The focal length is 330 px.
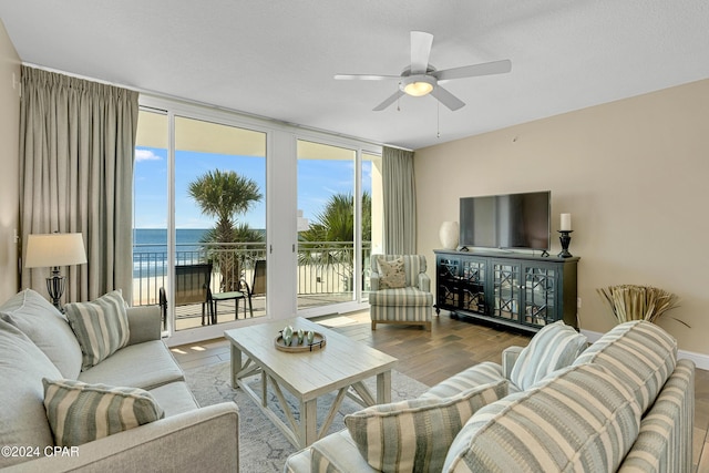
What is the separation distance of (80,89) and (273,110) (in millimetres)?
1705

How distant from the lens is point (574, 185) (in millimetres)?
3770

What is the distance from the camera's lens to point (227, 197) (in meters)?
4.19

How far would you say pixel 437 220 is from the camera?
5.31m

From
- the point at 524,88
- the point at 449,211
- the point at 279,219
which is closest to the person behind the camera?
the point at 524,88

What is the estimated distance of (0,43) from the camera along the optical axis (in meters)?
2.10

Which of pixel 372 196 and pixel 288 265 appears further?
pixel 372 196

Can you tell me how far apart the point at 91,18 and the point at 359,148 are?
3417 mm

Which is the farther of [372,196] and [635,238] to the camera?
[372,196]

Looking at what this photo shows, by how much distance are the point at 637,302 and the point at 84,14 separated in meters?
4.83

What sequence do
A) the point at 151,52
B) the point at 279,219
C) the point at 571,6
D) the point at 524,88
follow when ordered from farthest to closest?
the point at 279,219, the point at 524,88, the point at 151,52, the point at 571,6

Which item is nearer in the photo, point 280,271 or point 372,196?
point 280,271

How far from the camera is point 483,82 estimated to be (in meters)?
2.97

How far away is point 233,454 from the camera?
113cm

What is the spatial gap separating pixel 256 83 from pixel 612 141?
3.64 metres

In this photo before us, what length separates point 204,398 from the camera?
7.86ft

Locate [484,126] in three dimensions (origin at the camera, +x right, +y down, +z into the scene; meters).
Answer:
(1.69, -1.43, 4.32)

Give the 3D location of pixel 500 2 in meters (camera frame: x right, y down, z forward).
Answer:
(0.85, -1.37, 1.94)

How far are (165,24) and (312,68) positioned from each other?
1.06 m

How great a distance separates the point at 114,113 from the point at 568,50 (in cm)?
382

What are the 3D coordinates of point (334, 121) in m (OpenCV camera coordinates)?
(-0.25, -1.43, 4.12)

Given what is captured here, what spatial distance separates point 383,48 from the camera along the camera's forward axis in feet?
7.92

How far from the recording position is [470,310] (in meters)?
4.34
